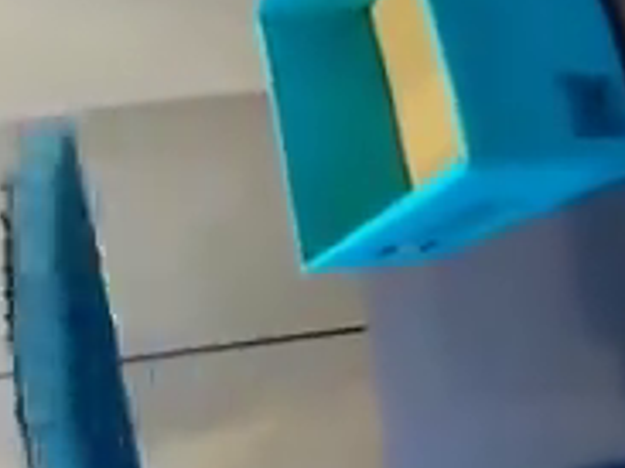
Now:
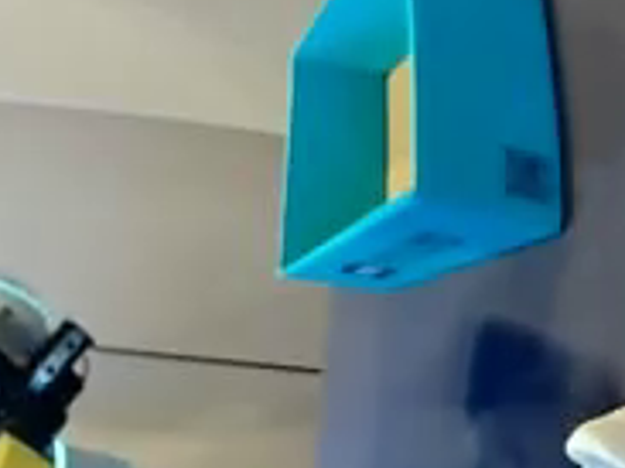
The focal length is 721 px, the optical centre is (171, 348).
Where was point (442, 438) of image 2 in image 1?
[539, 438]
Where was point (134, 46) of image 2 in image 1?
[86, 36]
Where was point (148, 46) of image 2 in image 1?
[101, 32]
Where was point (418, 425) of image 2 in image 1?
[501, 413]
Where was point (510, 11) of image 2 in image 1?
out of view
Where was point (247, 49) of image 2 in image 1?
[205, 10]
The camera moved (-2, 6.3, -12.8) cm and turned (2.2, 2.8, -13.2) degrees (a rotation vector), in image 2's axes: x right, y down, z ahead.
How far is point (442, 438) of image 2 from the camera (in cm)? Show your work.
In image 1: (539, 438)
Lens distortion: too large to triangulate
Depth by eye ≈ 68.8 cm
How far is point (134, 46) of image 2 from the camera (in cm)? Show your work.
In image 1: (86, 36)
Lens distortion: too large to triangulate
Depth by eye ≈ 195.4 cm
